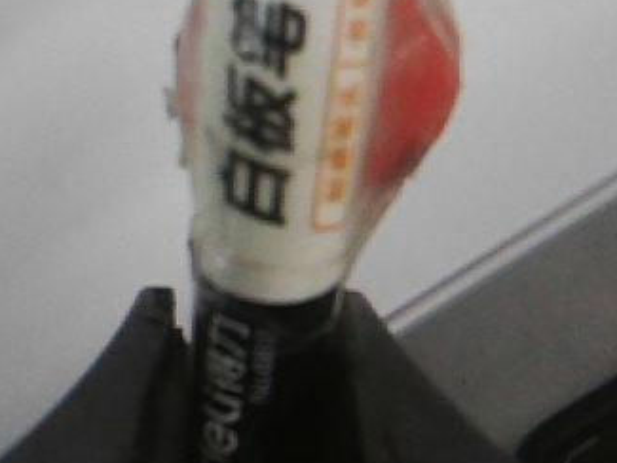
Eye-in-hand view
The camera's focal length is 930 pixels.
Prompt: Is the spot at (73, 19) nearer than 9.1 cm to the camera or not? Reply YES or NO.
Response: NO.

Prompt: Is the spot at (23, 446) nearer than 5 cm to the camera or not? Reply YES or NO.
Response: NO.

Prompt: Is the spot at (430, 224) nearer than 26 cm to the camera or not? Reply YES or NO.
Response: NO.

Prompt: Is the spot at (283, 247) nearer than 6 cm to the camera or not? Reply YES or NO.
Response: NO.

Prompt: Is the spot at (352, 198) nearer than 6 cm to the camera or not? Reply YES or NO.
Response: NO.

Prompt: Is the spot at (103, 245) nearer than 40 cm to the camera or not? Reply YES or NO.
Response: YES.

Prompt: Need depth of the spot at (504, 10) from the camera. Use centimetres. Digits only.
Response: 28.0

